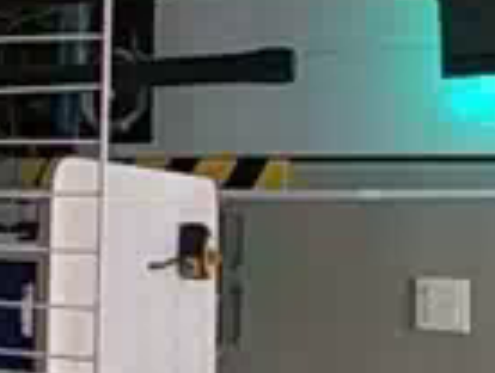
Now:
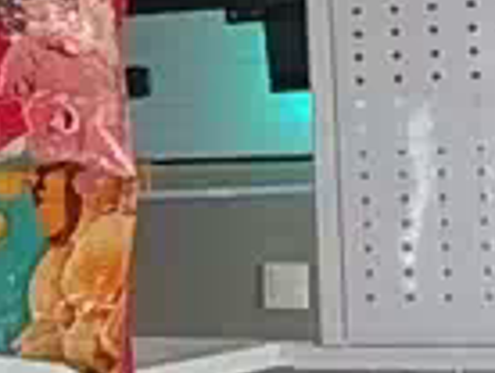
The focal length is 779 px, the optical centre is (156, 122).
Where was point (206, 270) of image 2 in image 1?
[349, 283]
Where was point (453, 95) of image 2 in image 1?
out of view
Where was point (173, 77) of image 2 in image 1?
[323, 58]
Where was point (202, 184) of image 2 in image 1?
[346, 185]
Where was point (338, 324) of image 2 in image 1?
out of view
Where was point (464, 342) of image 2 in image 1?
out of view
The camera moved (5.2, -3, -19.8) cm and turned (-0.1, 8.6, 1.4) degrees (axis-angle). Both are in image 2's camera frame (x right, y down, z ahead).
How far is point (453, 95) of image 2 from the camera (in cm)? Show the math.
Match in image 1: out of view, so can't triangulate
Estimated depth ≈ 51.7 cm
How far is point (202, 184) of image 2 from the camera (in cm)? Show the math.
Match in image 1: (346, 185)
Lens distortion: small
With the camera's turn undone = (346, 185) rotated by (0.1, -8.6, -1.4) degrees = (227, 179)
Parallax in x = 227 − 202 = 25 px
Pixels from centre = 227 − 156 = 71 px
Depth = (focal length × move right − pixels from centre × move ahead) / parallax = (779 × 5.2 − 71 × (-19.8)) / 25 = (4050.8 − (-1405.8)) / 25 = 5456.6 / 25 = 218.3 cm
